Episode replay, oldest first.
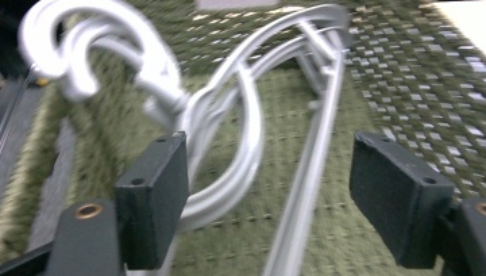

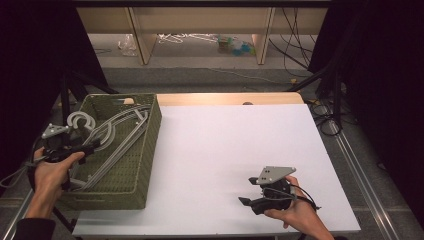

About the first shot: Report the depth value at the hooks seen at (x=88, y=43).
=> ~15.8 cm
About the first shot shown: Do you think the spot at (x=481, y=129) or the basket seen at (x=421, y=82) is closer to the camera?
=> The spot at (x=481, y=129)
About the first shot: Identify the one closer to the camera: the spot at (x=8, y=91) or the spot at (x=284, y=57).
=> The spot at (x=284, y=57)
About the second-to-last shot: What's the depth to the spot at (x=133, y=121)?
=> ~27.9 cm
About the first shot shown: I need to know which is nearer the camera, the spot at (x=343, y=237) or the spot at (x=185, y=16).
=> The spot at (x=343, y=237)
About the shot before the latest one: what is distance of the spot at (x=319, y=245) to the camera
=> ~21.8 cm
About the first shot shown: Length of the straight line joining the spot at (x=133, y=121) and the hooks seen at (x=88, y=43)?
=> ~12.8 cm
